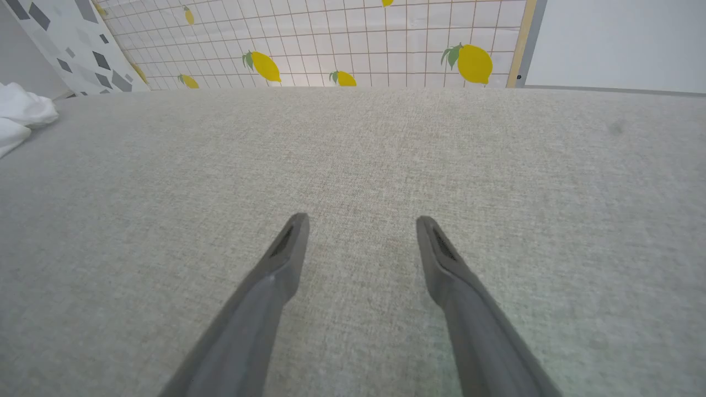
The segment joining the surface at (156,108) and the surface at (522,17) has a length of 68.2 cm.
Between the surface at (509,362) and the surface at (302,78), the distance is 87.6 cm.
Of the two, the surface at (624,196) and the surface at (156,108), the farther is the surface at (156,108).
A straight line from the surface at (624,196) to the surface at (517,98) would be 11.0 cm long.
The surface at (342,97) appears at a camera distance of 23.8 cm.
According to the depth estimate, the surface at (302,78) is 81.8 cm from the camera.
